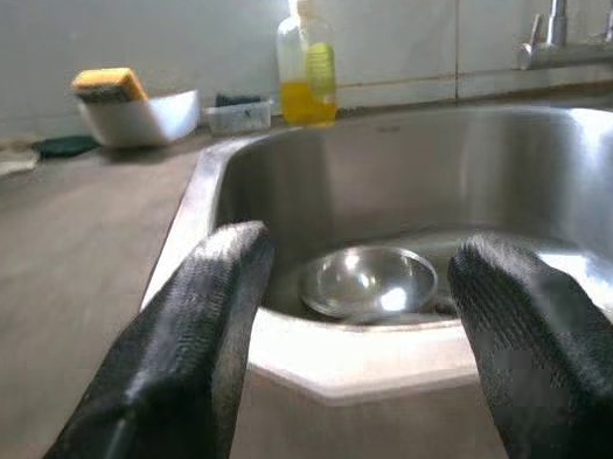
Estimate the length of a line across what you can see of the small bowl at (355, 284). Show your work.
True span ≈ 15.1 cm
Edge pixels: (297, 288), (438, 280)
Apparent span = √((438 - 297)² + (288 - 280)²) = 141 px
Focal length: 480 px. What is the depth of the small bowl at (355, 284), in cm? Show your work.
Depth = focal length · true span / apparent span = 480 · 15.1 / 141 = 51.4 cm
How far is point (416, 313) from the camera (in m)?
0.456
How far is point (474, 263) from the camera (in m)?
0.096
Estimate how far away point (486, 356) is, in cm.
8.8
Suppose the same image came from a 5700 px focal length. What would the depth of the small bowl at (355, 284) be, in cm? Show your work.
Depth = focal length · true span / apparent span = 5700 · 15.1 / 141 = 610.4 cm
